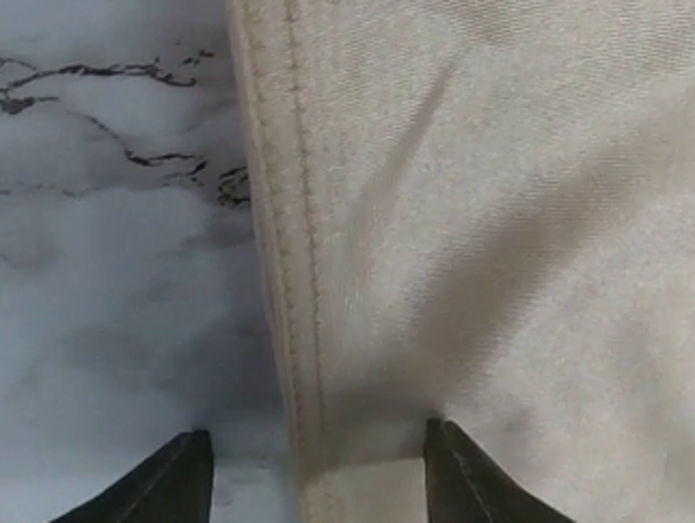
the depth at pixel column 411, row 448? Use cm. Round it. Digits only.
15
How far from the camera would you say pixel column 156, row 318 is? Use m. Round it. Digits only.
0.14
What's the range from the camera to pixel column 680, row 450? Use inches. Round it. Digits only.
6
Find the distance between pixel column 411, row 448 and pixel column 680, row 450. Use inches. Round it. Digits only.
2
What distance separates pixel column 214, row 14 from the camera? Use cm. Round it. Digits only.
11
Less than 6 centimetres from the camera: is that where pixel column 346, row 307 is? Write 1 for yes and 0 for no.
0
